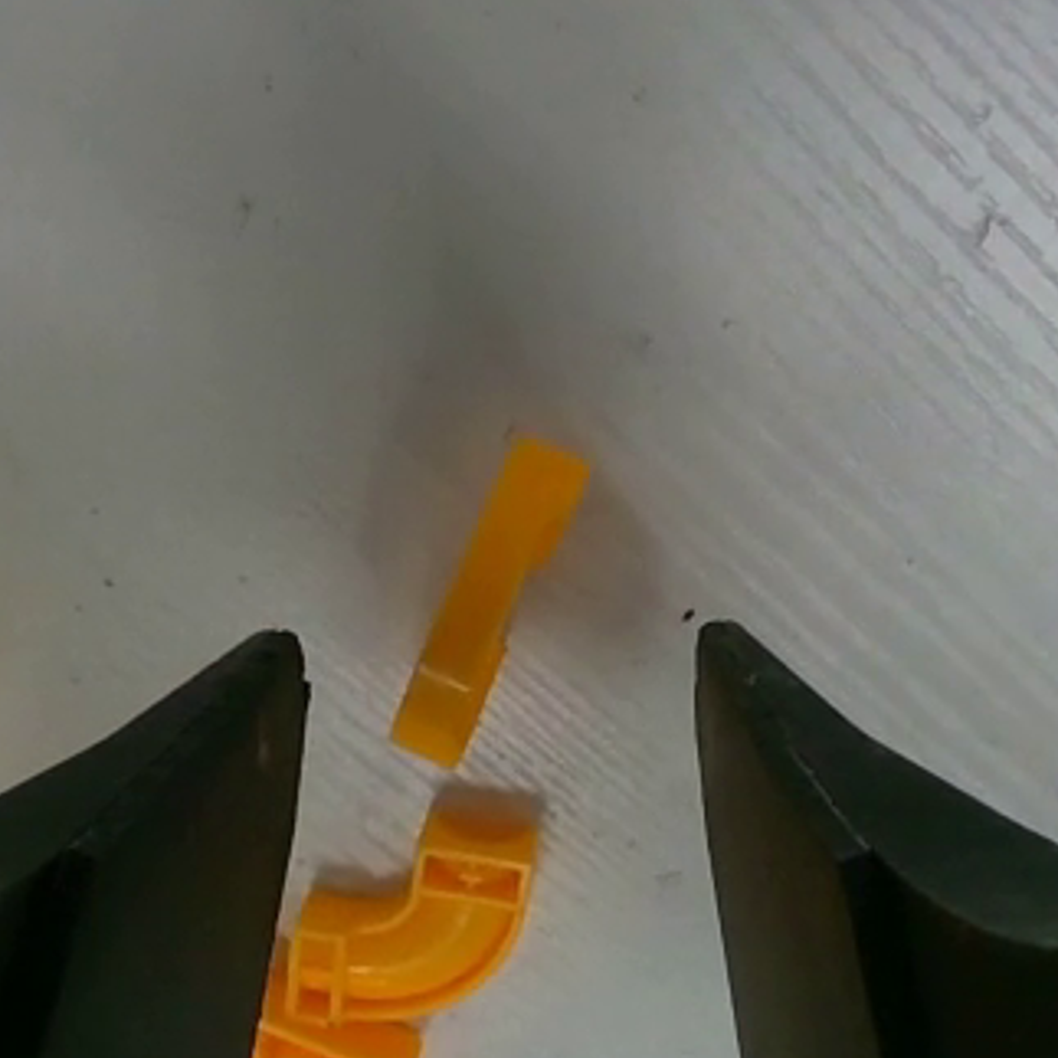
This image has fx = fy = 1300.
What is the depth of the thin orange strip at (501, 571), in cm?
16.4
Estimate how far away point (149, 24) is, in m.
0.156
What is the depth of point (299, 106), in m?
0.156
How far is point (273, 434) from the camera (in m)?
0.168
